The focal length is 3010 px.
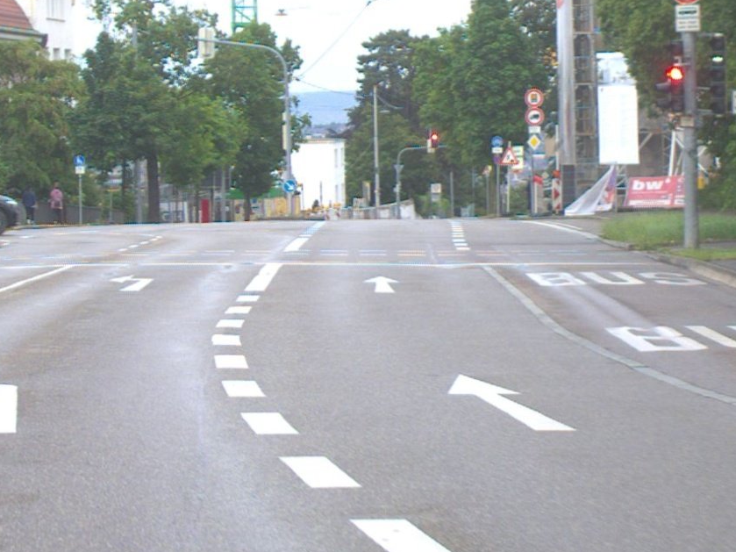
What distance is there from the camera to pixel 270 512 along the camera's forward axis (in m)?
13.6

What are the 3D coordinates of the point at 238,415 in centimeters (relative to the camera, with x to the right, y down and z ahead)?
(-81, 87, 1882)

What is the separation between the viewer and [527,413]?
742 inches

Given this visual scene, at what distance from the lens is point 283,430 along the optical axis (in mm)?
17631

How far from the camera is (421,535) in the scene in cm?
1262

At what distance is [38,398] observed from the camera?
20.0m

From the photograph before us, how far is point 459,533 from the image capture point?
1290cm

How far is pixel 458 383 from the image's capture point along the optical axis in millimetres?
21854

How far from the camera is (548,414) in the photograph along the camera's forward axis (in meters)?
19.0

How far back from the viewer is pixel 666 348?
26323mm
